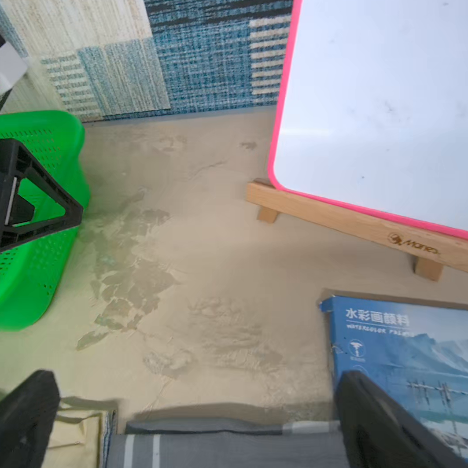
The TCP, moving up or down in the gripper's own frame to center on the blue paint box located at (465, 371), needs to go 103 millimetres down.
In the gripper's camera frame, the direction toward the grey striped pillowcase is down.
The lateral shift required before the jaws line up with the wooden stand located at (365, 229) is 145 millimetres to the right.
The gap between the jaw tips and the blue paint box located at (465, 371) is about 240 millimetres.
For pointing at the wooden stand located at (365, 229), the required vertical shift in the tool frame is down.
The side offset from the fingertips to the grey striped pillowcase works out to 22 millimetres to the right.
